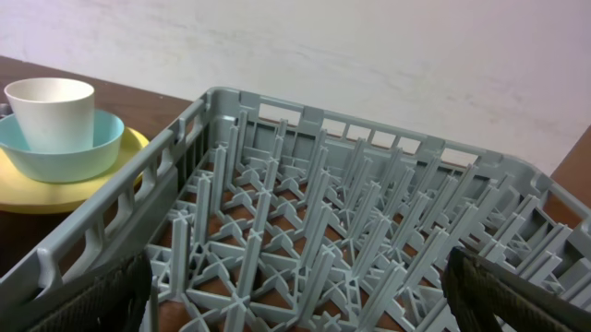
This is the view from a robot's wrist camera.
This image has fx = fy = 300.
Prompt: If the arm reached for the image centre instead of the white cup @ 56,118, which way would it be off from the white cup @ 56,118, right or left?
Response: right

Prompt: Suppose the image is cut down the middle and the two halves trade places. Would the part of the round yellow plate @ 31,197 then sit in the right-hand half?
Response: yes

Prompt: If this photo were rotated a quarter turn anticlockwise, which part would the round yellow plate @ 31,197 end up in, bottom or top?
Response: bottom

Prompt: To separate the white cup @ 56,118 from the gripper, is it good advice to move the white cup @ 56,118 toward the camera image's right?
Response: no

